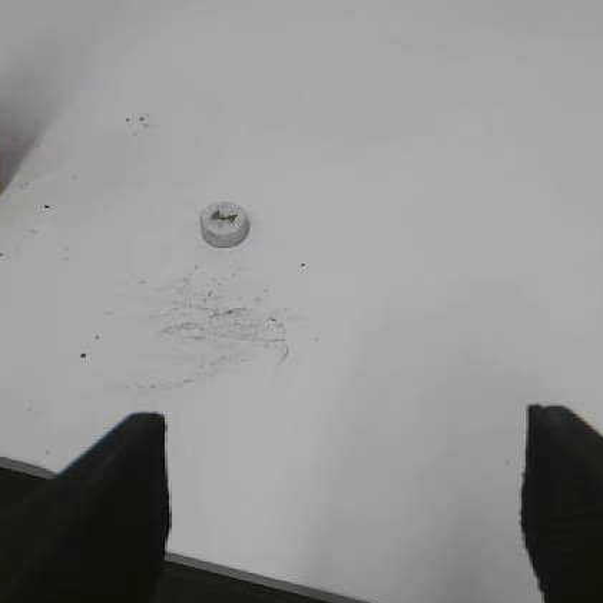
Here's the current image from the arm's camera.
Right now, the small grey disc located at [224, 222] is 35 centimetres from the gripper tips.
